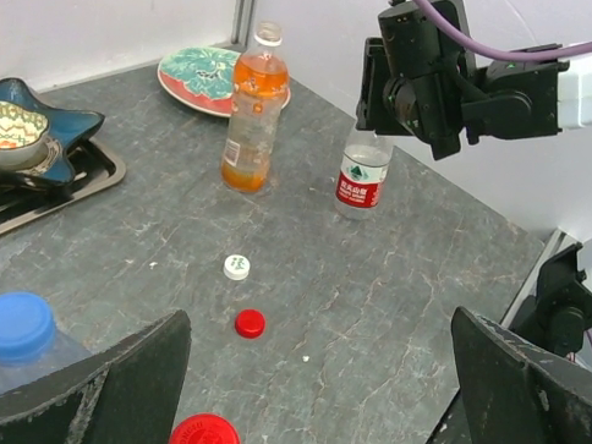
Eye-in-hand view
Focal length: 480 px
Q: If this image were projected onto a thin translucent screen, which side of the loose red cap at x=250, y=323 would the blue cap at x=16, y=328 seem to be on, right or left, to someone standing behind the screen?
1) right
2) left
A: 1
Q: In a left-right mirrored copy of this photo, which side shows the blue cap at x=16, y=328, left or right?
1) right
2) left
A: 1
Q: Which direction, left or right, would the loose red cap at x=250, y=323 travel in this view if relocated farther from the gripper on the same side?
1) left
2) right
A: 1
